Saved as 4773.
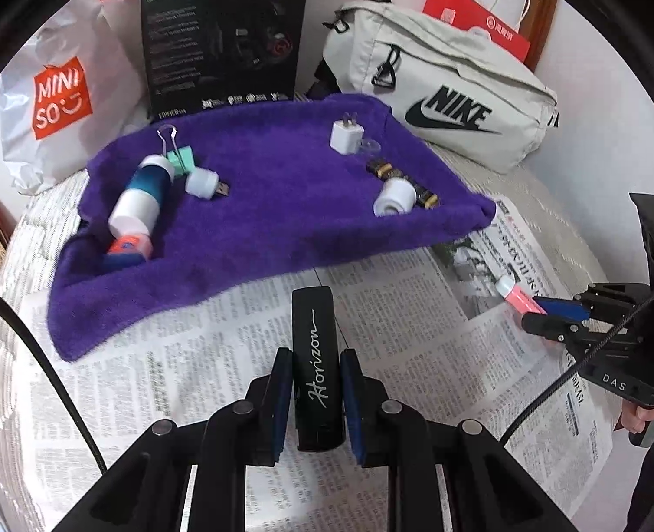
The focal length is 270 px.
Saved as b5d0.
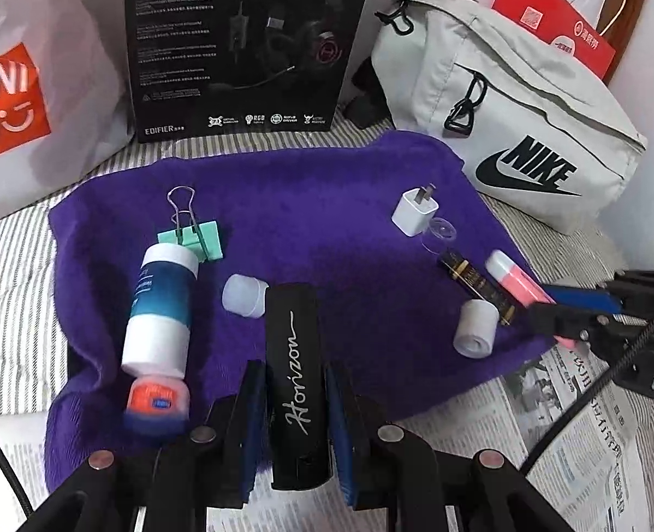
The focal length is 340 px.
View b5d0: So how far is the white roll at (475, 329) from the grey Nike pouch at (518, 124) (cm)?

22.5cm.

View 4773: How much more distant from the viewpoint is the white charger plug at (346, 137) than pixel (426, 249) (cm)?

4.3cm.

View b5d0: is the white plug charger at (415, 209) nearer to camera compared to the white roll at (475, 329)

No.

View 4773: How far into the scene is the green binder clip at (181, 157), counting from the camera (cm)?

21.4cm.

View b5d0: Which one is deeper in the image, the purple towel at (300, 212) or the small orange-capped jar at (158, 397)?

The purple towel.

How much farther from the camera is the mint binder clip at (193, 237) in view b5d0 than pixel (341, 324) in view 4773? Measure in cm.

4.7cm.

